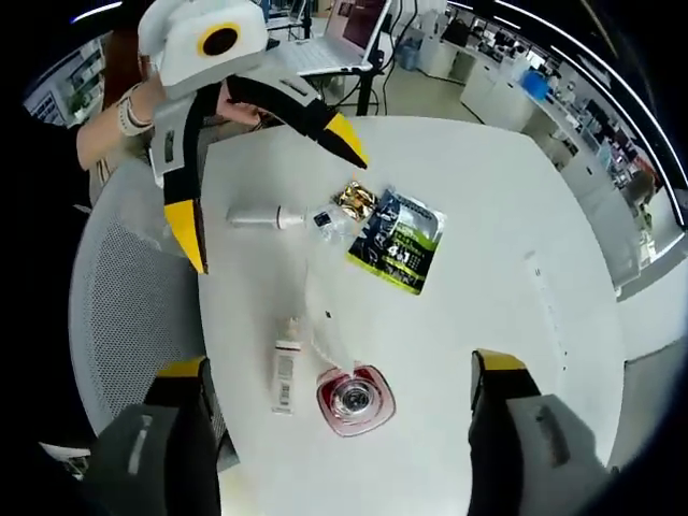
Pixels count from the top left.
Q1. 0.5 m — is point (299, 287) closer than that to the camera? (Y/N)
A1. Y

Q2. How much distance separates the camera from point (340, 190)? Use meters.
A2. I'd estimate 0.365 m.

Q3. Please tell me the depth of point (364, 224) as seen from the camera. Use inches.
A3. 13.4 in from the camera.

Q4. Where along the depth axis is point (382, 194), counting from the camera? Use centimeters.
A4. Depth: 36.9 cm.

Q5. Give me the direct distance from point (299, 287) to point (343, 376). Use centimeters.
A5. Best guess: 19.6 cm.

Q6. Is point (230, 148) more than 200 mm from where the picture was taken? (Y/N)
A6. Y

